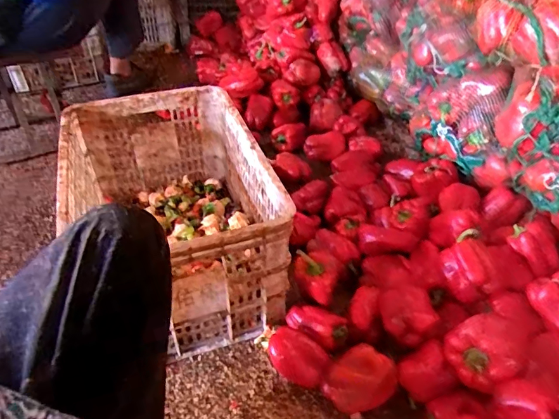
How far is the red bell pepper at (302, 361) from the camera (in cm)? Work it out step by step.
Edges: (268, 341), (325, 370)
Real size ≈ 11.4 cm
Size in pixels = sqrt((325 - 268)^2 + (370 - 341)^2) = 64 px
Focal length ≈ 450 px
Distance from the camera = focal length * real size / size in pixels = 450 * 11.4 / 64 = 80.2 cm
